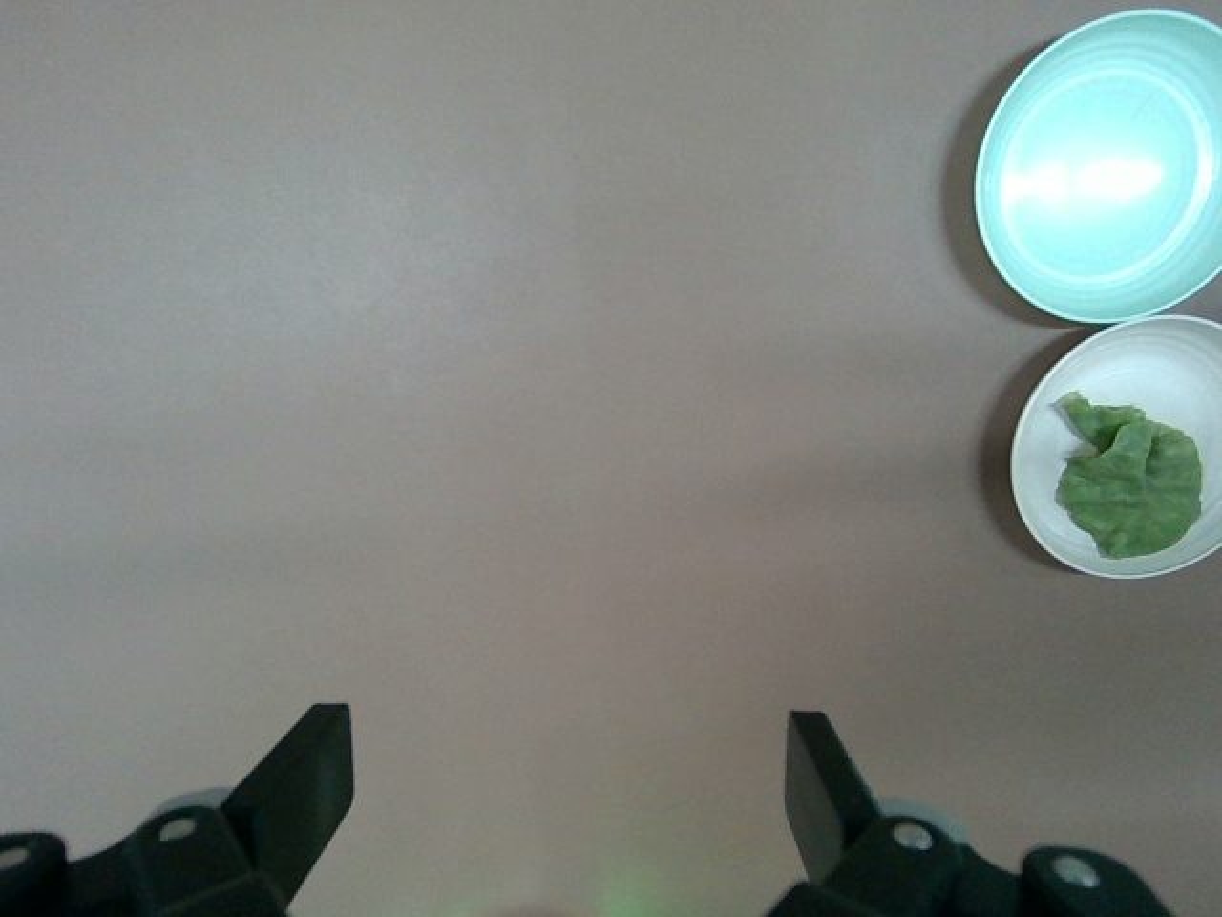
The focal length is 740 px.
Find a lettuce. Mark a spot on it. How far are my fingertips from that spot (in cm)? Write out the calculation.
Where the fingertips would meet: pixel (570, 746), depth: about 16.4 cm
Lettuce: pixel (1131, 490), depth: about 55.3 cm
Forward = object depth - fingertip depth = 55.3 - 16.4 = 38.9 cm
Right of the fingertips: about 39.8 cm
Down from the fingertips: about -4.5 cm
Straight-line distance = sqrt(forward^2 + right^2 + down^2) = sqrt(38.9^2 + 39.8^2 + (-4.5)^2) = 55.8 cm
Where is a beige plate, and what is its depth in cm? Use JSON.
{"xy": [1146, 365], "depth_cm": 54.7}
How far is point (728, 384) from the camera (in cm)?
56.0
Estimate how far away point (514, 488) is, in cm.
58.1
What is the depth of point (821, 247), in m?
0.54
